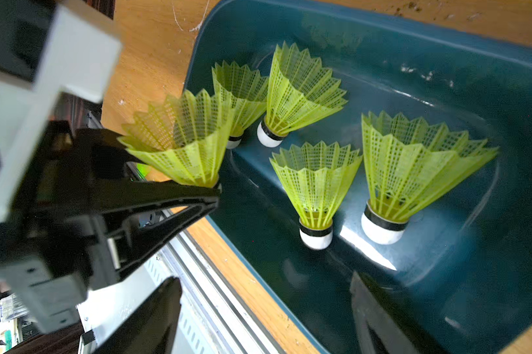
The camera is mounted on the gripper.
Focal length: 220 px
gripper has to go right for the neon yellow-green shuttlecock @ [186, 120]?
no
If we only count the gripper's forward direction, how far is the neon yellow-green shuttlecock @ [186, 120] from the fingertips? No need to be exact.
About 0.09 metres along the axis.
